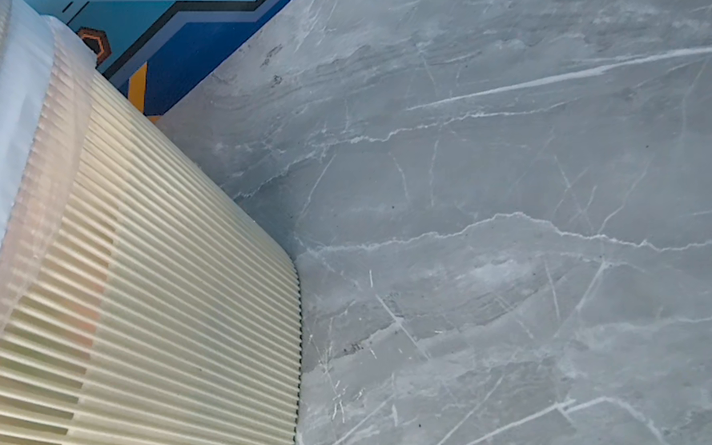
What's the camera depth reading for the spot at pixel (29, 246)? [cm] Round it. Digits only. 18
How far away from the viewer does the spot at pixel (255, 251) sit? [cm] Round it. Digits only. 37
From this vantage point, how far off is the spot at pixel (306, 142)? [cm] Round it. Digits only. 47
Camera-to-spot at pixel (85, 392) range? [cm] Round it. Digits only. 21
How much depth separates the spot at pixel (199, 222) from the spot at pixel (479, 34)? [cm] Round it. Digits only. 14
